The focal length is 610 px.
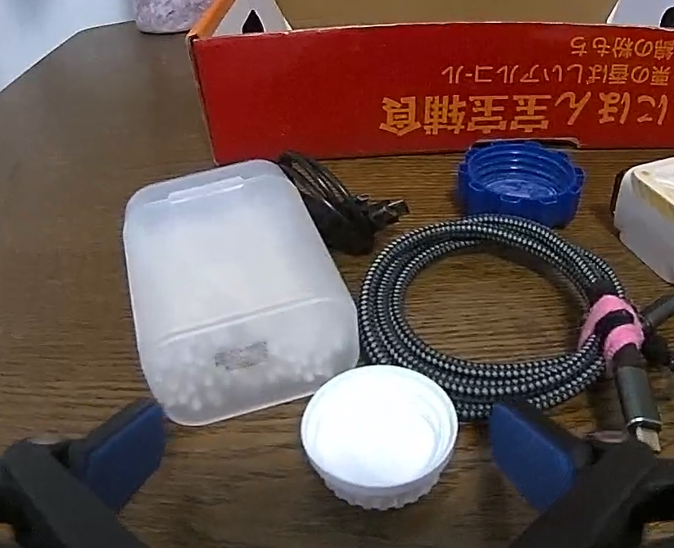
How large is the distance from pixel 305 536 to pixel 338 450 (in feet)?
0.084

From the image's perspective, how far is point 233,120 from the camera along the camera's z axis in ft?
0.966

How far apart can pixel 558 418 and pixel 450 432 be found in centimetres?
4.0

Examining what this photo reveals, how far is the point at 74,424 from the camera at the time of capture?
0.186 m

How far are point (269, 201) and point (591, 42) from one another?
17.9cm

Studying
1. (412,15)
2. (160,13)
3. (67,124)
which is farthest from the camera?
(160,13)

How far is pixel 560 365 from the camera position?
17.4 centimetres

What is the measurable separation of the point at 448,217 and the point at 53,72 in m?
0.419

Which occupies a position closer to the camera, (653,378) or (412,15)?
(653,378)

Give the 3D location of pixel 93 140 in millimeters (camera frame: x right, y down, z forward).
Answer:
(-156, -85, 363)

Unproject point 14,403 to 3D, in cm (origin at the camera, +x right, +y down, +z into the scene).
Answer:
(-11.5, 4.7, 19.4)

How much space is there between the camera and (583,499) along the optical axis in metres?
0.078

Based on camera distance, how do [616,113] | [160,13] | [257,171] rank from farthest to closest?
[160,13], [616,113], [257,171]

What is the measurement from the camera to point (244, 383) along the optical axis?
6.77 inches

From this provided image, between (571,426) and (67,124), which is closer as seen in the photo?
(571,426)

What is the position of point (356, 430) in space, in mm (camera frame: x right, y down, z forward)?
(5, 41, 157)

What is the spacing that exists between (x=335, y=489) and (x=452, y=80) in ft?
0.663

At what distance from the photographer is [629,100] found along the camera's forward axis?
0.925 feet

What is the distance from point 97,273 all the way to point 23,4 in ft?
1.923

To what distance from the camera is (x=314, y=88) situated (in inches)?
11.11

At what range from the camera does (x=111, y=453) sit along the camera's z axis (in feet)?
0.370

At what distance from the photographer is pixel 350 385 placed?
0.168m
